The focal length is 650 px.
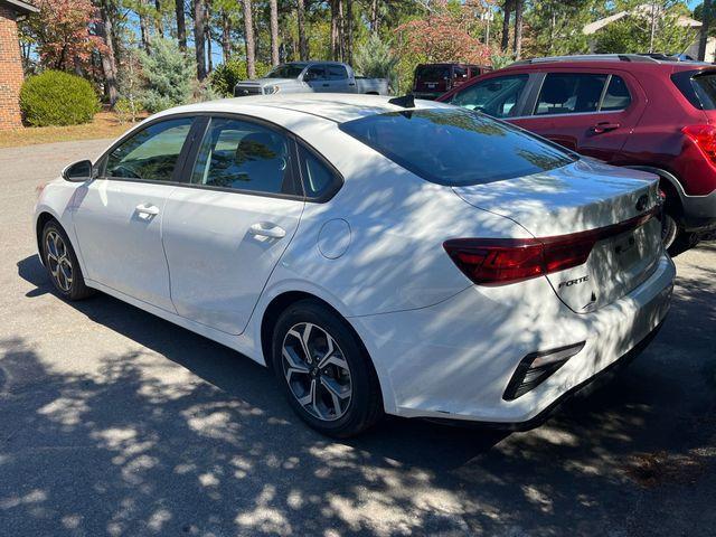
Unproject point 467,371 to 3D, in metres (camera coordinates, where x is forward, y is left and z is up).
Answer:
(2.75, -0.46, -0.44)

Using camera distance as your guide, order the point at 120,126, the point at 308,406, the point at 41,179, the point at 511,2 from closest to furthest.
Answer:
the point at 308,406, the point at 41,179, the point at 120,126, the point at 511,2

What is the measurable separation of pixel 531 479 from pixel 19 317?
4144 mm

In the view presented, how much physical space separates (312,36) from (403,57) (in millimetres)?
32242

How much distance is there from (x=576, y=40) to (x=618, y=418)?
64135mm

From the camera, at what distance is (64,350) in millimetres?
4531

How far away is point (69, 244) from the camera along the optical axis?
5125 millimetres

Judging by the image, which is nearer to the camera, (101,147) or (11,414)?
(11,414)

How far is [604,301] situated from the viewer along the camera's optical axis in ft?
9.71

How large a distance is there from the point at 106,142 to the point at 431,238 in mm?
18891

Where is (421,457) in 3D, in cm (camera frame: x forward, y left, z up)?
(326, -32, -94)

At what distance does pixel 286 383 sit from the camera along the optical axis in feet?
11.6

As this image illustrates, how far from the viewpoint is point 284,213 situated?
11.0ft

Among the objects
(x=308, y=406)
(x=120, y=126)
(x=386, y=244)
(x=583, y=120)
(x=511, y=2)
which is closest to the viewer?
(x=386, y=244)

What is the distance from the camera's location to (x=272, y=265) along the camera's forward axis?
336 cm

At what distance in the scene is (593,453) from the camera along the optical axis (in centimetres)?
323

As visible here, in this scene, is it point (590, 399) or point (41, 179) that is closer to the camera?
point (590, 399)

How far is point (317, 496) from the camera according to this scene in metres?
2.95

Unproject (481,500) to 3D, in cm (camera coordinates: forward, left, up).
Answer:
(290, -55, -103)

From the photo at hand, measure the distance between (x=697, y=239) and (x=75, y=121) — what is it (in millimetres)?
22593

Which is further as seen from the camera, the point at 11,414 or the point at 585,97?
the point at 585,97

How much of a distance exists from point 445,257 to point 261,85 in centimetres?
1903

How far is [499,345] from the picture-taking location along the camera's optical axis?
2.66 meters
